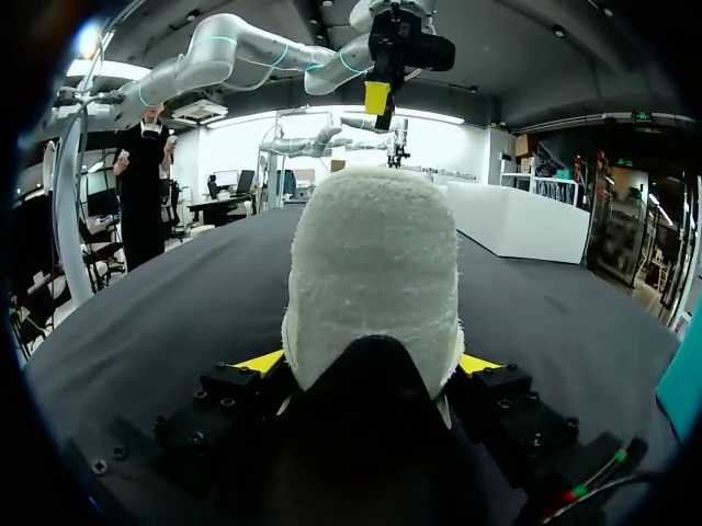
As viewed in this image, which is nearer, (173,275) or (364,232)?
(364,232)

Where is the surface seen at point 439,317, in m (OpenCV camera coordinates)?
(0.023, 0.015, 0.069)

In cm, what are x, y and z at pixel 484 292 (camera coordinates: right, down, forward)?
(14.5, 2.8, 26.0)

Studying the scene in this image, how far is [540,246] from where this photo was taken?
401 mm

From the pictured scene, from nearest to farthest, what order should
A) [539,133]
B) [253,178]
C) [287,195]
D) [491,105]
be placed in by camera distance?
1. [253,178]
2. [287,195]
3. [539,133]
4. [491,105]

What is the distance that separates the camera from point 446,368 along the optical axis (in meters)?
0.08

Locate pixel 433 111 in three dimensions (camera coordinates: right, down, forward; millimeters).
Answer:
(1344, -3213, 3730)

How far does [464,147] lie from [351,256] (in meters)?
5.08

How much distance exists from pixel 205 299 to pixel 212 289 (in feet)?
0.08

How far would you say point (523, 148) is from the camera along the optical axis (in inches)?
129.26

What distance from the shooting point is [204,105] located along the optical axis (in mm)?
2740

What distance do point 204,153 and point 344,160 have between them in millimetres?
3630

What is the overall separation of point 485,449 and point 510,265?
0.36 metres

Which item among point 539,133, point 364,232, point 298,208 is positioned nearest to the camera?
point 364,232

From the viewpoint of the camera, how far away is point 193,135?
3.74 m

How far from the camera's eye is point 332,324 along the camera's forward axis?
6.7cm

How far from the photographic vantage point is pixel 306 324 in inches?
2.68

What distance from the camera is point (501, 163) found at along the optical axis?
3933 millimetres

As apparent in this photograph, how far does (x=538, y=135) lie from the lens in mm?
3096

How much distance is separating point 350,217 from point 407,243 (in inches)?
0.68

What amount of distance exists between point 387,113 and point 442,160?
4.51 m

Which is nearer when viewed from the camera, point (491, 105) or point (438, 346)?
point (438, 346)

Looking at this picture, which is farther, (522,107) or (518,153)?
(518,153)
